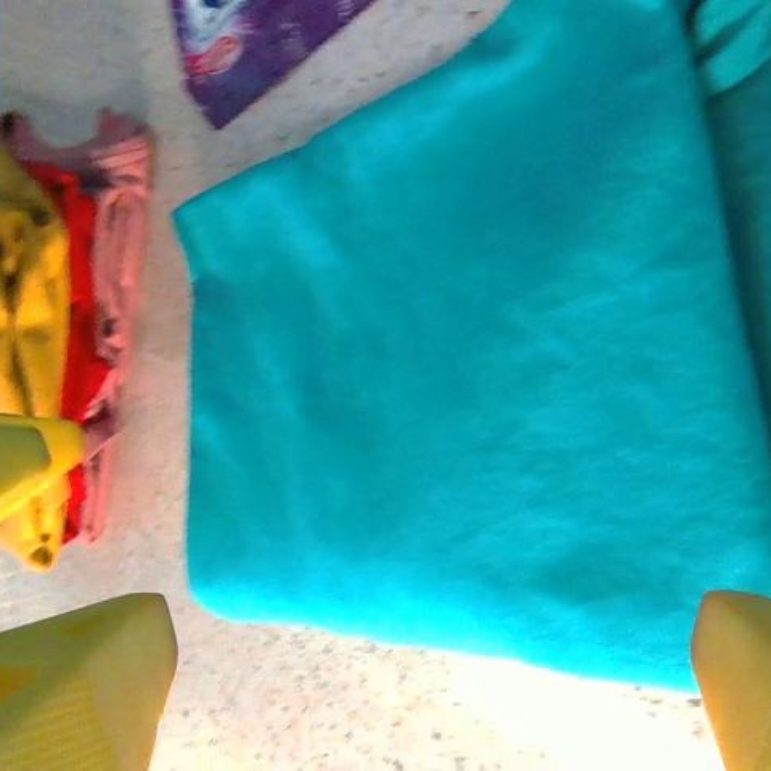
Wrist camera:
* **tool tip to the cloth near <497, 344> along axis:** 9.4 centimetres.
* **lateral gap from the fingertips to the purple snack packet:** 8.3 centimetres left.
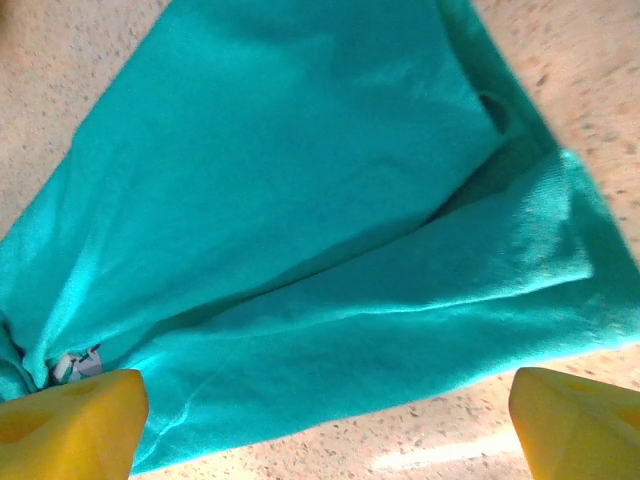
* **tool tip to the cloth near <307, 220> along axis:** 8.6 centimetres.
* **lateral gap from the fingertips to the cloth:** 0.8 centimetres left.
